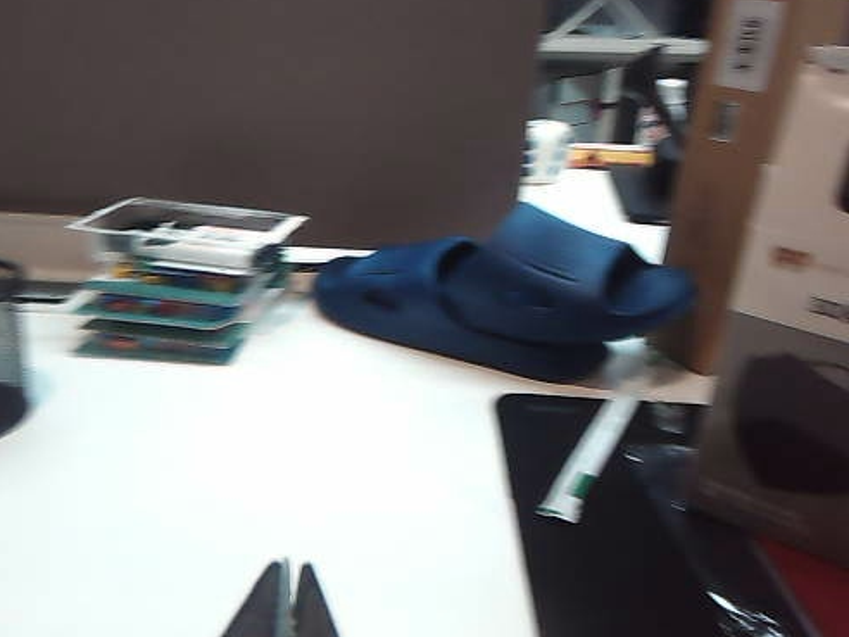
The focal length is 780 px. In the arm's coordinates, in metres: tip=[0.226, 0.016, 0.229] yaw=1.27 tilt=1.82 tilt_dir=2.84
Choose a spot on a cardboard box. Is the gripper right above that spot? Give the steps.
Cardboard box: at (804, 432)
Where the gripper would land: below the image
Error right in the image ≈ 0.233 m
Error up in the image ≈ 0.283 m
Image right, in the arm's axes = (cos(yaw), sin(yaw)) = (cos(1.27), sin(1.27)) = (0.296, 0.955)
Image up, in the arm's axes = (-sin(yaw), cos(yaw)) = (-0.955, 0.296)
Move = error right · image right + error up · image up = 0.233 · (0.296, 0.955) + 0.283 · (-0.955, 0.296) = (-0.201, 0.306) m
Target = tip + move = (0.226, 0.016) + (-0.201, 0.306) = (0.025, 0.322) m
Length of the move = √((-0.201)² + 0.306²) = 0.366 m
Lined up (within 0.02 m)? 0.366 ≥ 0.02, so no
